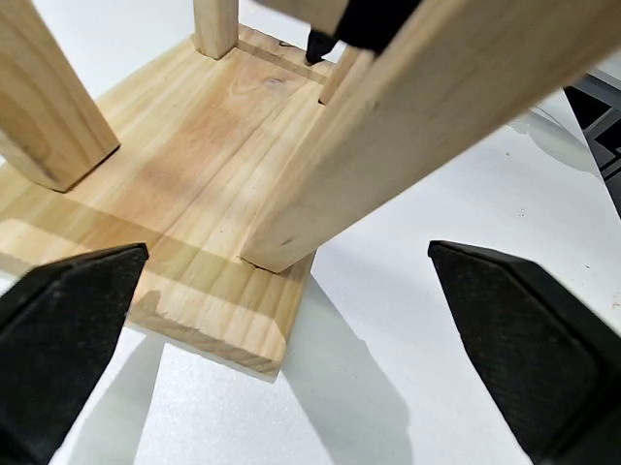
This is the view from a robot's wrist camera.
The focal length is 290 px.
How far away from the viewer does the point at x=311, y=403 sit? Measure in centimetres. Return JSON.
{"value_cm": 12.2}
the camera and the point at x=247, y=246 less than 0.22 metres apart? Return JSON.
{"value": true}
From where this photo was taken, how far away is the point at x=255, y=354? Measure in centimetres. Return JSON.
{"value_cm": 11.8}
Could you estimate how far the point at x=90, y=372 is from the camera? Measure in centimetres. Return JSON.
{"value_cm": 7.2}
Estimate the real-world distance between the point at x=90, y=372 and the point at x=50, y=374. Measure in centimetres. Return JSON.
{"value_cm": 1.3}
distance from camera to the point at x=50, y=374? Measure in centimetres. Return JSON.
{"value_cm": 6.0}
